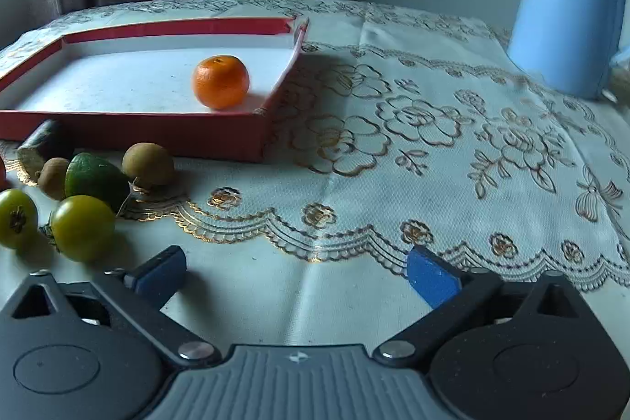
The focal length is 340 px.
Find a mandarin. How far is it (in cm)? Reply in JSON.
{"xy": [220, 80], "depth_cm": 23.4}
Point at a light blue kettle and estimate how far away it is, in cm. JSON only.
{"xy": [566, 33], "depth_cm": 28.8}
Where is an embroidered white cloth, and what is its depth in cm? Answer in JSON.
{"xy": [408, 134], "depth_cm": 23.4}
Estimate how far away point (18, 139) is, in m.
0.221
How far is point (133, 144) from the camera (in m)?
0.204
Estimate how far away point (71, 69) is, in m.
0.331
